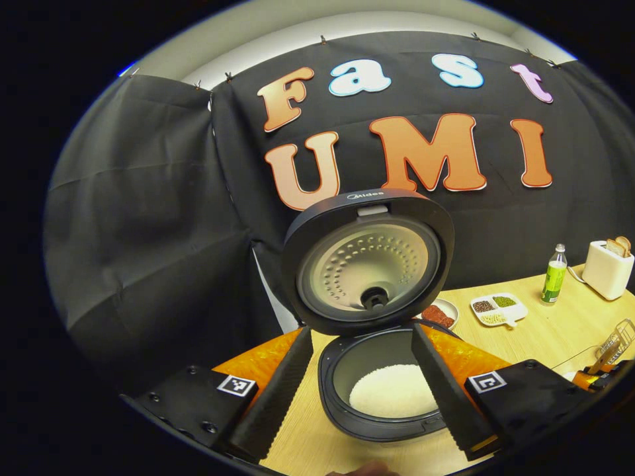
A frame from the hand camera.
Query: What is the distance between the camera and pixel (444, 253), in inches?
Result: 9.6 inches.
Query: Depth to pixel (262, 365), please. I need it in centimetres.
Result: 9.3 centimetres.
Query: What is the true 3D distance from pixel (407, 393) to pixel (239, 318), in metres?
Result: 0.777 metres.
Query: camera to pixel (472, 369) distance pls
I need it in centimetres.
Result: 6.2 centimetres.
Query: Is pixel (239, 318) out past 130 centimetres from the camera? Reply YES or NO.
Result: NO.
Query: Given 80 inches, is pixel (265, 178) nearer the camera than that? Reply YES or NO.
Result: YES.
